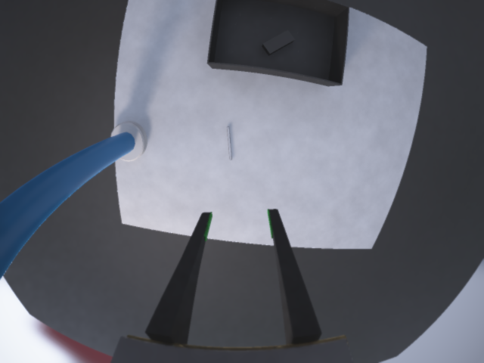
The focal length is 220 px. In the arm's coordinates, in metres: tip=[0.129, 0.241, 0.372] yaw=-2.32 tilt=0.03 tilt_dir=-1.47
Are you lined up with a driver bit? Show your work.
Driver bit: at (229, 143)
Spot straight below the gripper: (241, 137)
Offset right in the image ~ -0.024 m
Offset up in the image ~ -0.009 m
Image right, in the arm's axes = (cos(yaw), sin(yaw)) = (cos(-2.32), sin(-2.32)) = (-0.681, -0.732)
Image up, in the arm's axes = (-sin(yaw), cos(yaw)) = (0.732, -0.681)
Move = offset right * image right + offset up * image up = -0.024 * (-0.681, -0.732) + (-0.009) * (0.732, -0.681) = (0.010, 0.024) m
New position = tip + move = (0.129, 0.241) + (0.010, 0.024) = (0.139, 0.265) m
Distance to move = sqrt(0.010**2 + 0.024**2) = 0.026 m
Lined up (within 0.02 m)? 0.026 >= 0.02, so no
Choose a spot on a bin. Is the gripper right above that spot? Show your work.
Bin: at (271, 19)
Spot straight below the gripper: (241, 137)
Offset right in the image ~ 0.079 m
Offset up in the image ~ 0.248 m
Image right, in the arm's axes = (cos(yaw), sin(yaw)) = (cos(-2.32), sin(-2.32)) = (-0.681, -0.732)
Image up, in the arm's axes = (-sin(yaw), cos(yaw)) = (0.732, -0.681)
Move = offset right * image right + offset up * image up = 0.079 * (-0.681, -0.732) + 0.248 * (0.732, -0.681) = (0.128, -0.227) m
New position = tip + move = (0.129, 0.241) + (0.128, -0.227) = (0.257, 0.014) m
Distance to move = sqrt(0.128**2 + (-0.227)**2) = 0.261 m
Lined up (within 0.02 m)? 0.261 >= 0.02, so no
